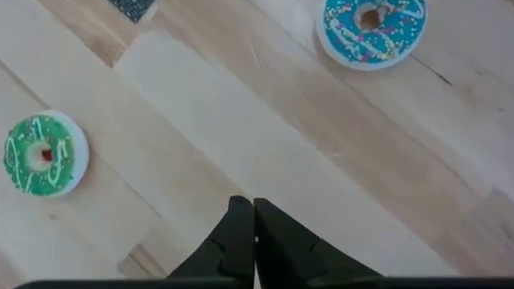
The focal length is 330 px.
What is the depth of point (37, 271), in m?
0.20
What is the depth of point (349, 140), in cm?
16.7
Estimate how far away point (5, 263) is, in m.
0.20
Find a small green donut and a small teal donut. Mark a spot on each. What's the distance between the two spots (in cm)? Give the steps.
Small green donut: pixel (45, 161), depth ≈ 18.4 cm
Small teal donut: pixel (367, 50), depth ≈ 14.7 cm
Difference in the image plane ≈ 17.5 cm
Depth difference = 18.4 − 14.7 = 3.7 cm
Distance = √(difference in the image plane² + depth difference²) = √(17.5² + 3.7²) = 17.9 cm
